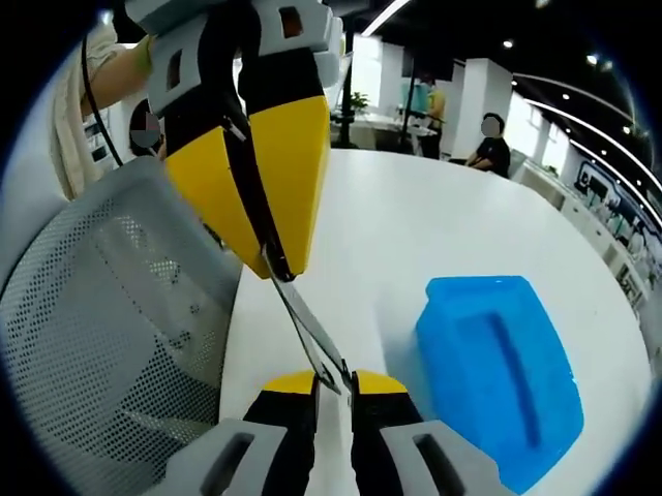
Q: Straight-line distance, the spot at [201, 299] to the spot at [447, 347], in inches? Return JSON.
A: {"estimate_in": 8.0}
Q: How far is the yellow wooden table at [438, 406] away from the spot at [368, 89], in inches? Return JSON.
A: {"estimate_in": null}
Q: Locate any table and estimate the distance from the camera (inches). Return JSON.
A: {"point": [414, 217], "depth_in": 12.6}
